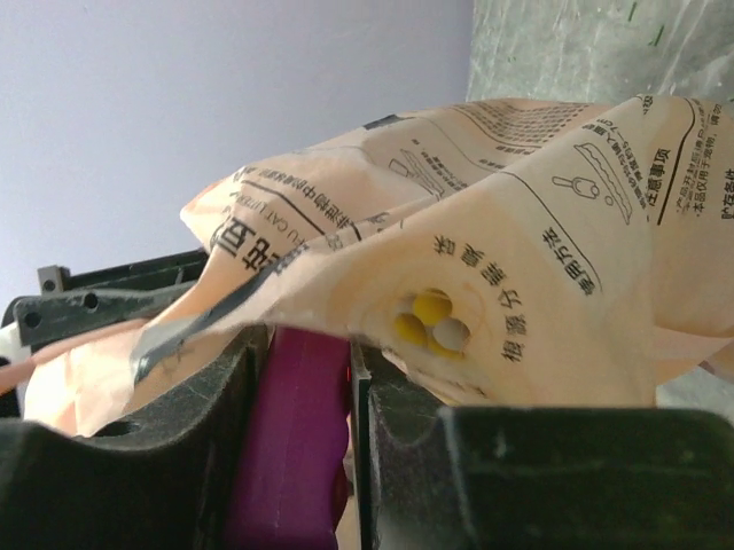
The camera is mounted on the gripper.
Is it the case that point x=236, y=41 is closer to the camera than point x=599, y=389? Write 1 for yes and 0 for no.
0
Depth reading at point x=326, y=397? (in cm) Reply in plain English.
Estimated at 11.2 centimetres.
How far off is point x=648, y=45 from whoever took this picture? (in cm) Reply in plain English.
Point x=648, y=45 sits about 29.1 centimetres away.
Relative to the camera, is point x=284, y=86 farther off than point x=114, y=282? Write 1 for yes and 0 for no.
1
